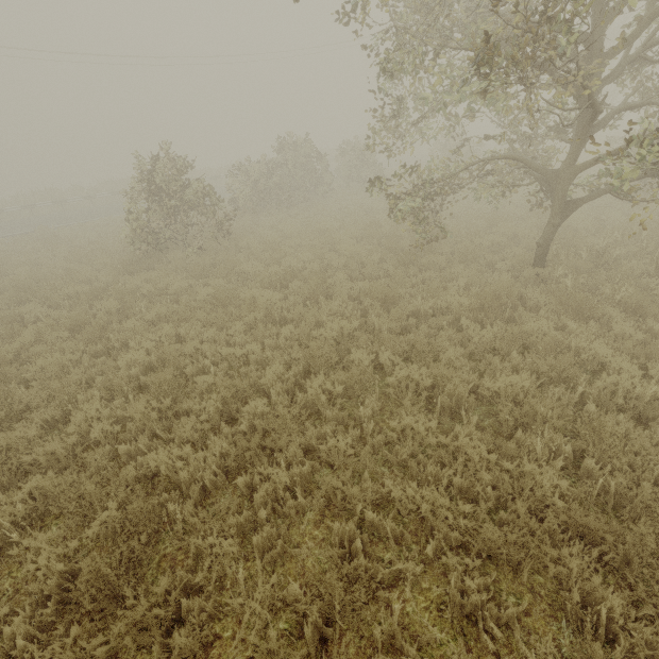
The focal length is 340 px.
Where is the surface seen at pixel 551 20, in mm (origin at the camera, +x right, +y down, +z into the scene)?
(2847, -3969, 4361)

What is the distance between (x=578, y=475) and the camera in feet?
13.3

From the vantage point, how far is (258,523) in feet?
12.8

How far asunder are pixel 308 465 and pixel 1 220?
33181 mm

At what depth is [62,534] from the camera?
3670mm

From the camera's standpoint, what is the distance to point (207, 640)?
3033 mm

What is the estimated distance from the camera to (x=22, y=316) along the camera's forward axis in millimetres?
9199

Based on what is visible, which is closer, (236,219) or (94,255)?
(94,255)

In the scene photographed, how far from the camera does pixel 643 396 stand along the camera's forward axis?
4529mm

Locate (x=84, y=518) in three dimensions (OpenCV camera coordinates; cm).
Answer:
(-277, 213, 383)

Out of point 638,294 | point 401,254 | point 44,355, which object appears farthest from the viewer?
point 401,254

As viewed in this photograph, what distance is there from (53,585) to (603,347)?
297 inches

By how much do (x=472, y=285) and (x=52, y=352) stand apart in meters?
9.40

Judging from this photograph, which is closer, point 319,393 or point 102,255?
point 319,393

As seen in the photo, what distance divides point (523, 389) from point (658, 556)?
2000 mm

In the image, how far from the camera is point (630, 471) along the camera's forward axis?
3.79 m

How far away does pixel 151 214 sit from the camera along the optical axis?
39.0 ft

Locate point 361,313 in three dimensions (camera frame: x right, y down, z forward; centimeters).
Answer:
(74, -38, 776)

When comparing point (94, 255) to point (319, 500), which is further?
point (94, 255)

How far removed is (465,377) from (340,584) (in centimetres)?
357

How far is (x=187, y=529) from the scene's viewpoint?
3.61 meters

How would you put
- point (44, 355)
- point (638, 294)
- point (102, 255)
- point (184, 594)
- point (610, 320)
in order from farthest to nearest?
point (102, 255), point (44, 355), point (638, 294), point (610, 320), point (184, 594)

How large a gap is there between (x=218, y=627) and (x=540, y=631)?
109 inches
